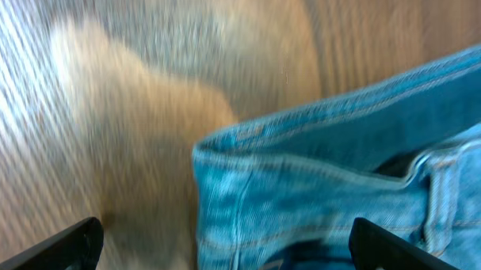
To point right at the blue cloth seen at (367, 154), I need to shift 6cm to the right and 1cm up.
The scene depth at the blue cloth is 12cm.
